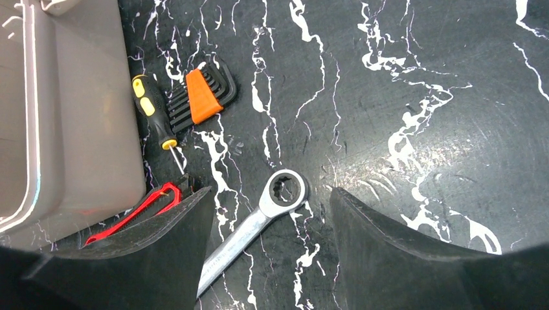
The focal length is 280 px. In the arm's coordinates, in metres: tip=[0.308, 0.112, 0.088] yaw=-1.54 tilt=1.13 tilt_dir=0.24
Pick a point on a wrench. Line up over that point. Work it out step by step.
Wrench: pixel (275, 206)
Going straight down, the gripper lands at: (312, 200)
Offset right in the picture ≈ -0.027 m
Offset up in the picture ≈ -0.003 m
Picture right, in the arm's axes = (cos(yaw), sin(yaw)) = (cos(-1.54), sin(-1.54)) = (0.031, -1.000)
Picture up, in the arm's axes = (-sin(yaw), cos(yaw)) = (1.000, 0.031)
Move = offset right · picture right + offset up · picture up = -0.027 · (0.031, -1.000) + (-0.003) · (1.000, 0.031) = (-0.004, 0.027) m
Target = tip + move = (0.308, 0.112) + (-0.004, 0.027) = (0.304, 0.139) m
Length of the move = √((-0.004)² + 0.027²) = 0.027 m
Lined up before moving (within 0.02 m)? 0.027 ≥ 0.02, so no
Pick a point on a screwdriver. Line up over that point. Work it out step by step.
Screwdriver: pixel (147, 97)
Going straight down, the gripper lands at: (312, 200)
Offset right in the picture ≈ -0.154 m
Offset up in the picture ≈ 0.105 m
Picture right, in the arm's axes = (cos(yaw), sin(yaw)) = (cos(-1.54), sin(-1.54)) = (0.031, -1.000)
Picture up, in the arm's axes = (-sin(yaw), cos(yaw)) = (1.000, 0.031)
Move = offset right · picture right + offset up · picture up = -0.154 · (0.031, -1.000) + 0.105 · (1.000, 0.031) = (0.100, 0.157) m
Target = tip + move = (0.308, 0.112) + (0.100, 0.157) = (0.408, 0.269) m
Length of the move = √(0.100² + 0.157²) = 0.186 m
Lined up before moving (within 0.02 m)? 0.186 ≥ 0.02, so no
